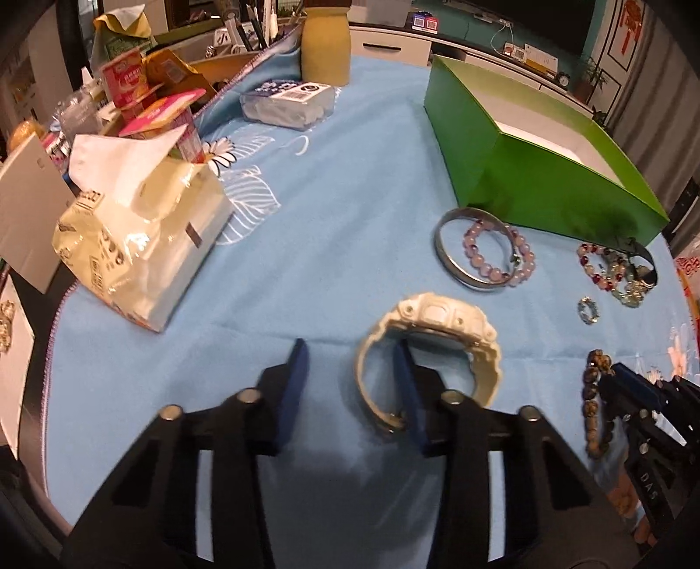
Does the surface at x=463, y=208 lie farther from the camera than the surface at x=545, y=163?
A: Yes
B: No
Answer: A
Please tell me the depth of the surface at x=203, y=233 as seen from the camera.
A: 7.7 inches
B: 10.9 inches
C: 5.4 inches
D: 3.8 inches
Answer: C
How much is the distance from the surface at x=463, y=208 to the surface at x=545, y=163?
A: 12.1 inches
B: 2.7 inches
C: 4.5 inches
D: 7.4 inches
Answer: B
How far into the scene is the surface at x=480, y=74, counting from the camera?
A: 15.4 inches
B: 26.9 inches
C: 5.1 inches
D: 8.9 inches
Answer: D
Could you work out the distance between the surface at x=497, y=300 and the surface at x=158, y=215?
A: 7.7 inches
B: 12.1 inches
Answer: A
Measure the surface at x=203, y=233 to the surface at x=480, y=74, straight line.
A: 6.9 inches
B: 3.6 inches
C: 25.6 inches
D: 13.3 inches
Answer: D
how about the surface at x=158, y=215, is it farther than 2 inches from the camera
A: Yes
B: No
Answer: A
Need depth of the surface at x=327, y=471 from the camera.
A: 2.1 inches
B: 3.8 inches
Answer: B
